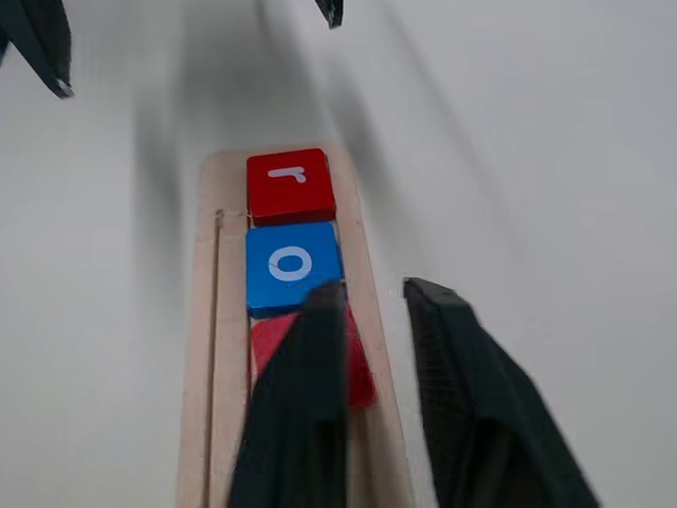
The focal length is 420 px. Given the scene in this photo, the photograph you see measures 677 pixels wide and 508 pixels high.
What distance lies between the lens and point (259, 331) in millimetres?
125

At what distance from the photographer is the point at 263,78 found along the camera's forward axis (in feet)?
0.690

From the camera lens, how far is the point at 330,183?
152mm

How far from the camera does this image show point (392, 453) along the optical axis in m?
0.113

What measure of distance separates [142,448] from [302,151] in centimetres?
11.2

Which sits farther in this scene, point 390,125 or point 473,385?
point 390,125

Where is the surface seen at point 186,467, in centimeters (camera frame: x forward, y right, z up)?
(11.4, -4.0, -5.9)

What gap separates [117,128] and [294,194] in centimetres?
9.9

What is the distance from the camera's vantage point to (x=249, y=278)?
0.132 metres

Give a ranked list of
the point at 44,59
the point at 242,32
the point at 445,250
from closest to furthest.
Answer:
the point at 44,59, the point at 445,250, the point at 242,32

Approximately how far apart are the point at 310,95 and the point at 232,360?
135 millimetres

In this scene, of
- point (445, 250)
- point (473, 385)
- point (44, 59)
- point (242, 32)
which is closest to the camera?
point (473, 385)

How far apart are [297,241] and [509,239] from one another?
8.1 centimetres

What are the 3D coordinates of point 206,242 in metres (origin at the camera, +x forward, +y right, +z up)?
(0.145, -0.044, 0.004)

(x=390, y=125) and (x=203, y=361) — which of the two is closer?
(x=203, y=361)

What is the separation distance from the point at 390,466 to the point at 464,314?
0.058 m

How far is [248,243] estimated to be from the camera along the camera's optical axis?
13.9cm

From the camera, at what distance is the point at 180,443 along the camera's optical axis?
0.383ft

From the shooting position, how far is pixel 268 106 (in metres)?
0.200

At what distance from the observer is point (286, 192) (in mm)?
149

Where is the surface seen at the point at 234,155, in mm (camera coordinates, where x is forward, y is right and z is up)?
(166, -40, 39)

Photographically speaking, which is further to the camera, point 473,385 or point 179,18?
point 179,18

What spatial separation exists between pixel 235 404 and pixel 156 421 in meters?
0.026
